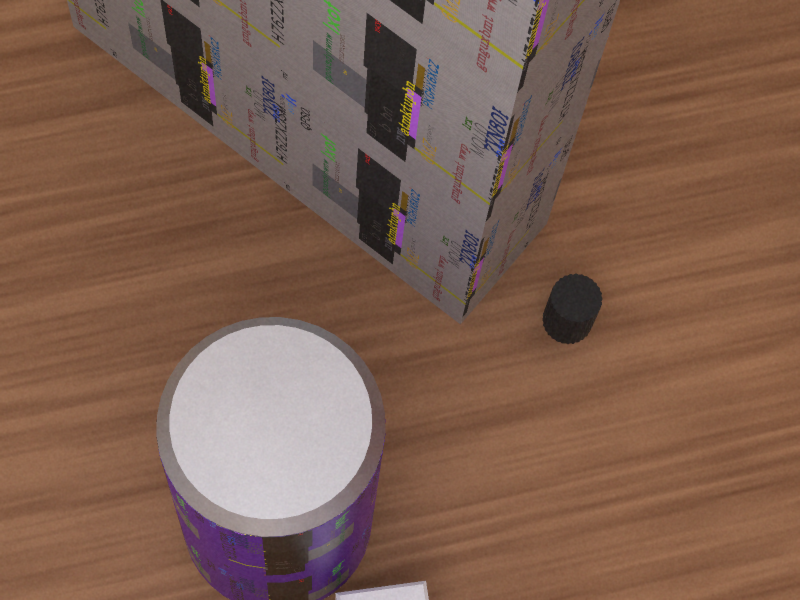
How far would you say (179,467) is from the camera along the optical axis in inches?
19.01

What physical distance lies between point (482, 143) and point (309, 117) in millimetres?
94

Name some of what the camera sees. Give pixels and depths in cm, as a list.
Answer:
- can (273,458): 48.5 cm

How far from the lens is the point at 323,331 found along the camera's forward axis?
50.2 centimetres

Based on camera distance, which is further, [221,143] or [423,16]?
[221,143]

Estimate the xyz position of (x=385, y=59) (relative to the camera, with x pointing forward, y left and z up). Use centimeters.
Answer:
(50.1, 0.4, 7.1)

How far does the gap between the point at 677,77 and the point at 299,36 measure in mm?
202

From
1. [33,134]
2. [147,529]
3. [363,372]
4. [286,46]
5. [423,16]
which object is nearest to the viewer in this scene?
[423,16]

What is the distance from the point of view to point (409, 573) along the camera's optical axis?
598 millimetres

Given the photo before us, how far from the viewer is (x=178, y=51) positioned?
0.611 meters

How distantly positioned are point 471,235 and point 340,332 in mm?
90

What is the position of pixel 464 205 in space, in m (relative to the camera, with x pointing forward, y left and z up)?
(0.544, -0.021, 0.030)

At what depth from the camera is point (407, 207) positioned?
22.75 inches

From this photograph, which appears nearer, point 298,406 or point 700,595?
point 298,406

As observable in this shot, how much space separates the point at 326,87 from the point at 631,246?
0.158 m

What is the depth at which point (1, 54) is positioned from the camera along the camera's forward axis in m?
0.663

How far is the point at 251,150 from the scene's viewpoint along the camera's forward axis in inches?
25.17

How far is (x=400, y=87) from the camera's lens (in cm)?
50.8
